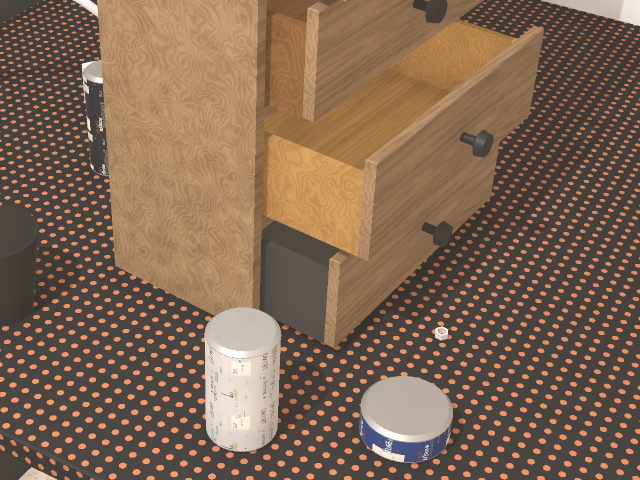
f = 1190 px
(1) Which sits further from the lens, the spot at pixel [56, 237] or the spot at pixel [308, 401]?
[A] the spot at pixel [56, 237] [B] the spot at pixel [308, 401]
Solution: [A]
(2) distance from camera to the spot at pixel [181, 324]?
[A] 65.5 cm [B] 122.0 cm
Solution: [B]
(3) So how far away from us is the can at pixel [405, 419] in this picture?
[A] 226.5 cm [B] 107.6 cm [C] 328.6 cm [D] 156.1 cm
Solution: [B]
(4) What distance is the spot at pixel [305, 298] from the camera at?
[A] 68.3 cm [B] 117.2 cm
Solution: [B]
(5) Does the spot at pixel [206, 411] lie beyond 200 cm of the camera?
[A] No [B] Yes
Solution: [A]
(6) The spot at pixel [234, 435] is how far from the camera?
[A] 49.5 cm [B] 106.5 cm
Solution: [B]
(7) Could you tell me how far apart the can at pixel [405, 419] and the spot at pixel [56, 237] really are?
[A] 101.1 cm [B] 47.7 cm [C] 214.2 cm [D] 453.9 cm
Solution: [B]
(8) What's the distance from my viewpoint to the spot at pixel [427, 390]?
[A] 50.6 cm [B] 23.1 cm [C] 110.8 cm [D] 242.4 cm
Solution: [C]
